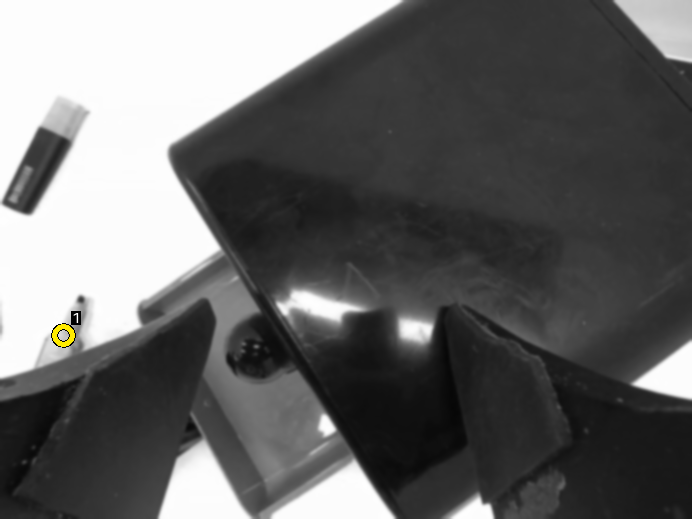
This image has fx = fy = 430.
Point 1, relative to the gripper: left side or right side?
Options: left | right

left

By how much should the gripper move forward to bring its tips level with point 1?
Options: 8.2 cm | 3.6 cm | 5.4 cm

8.2 cm

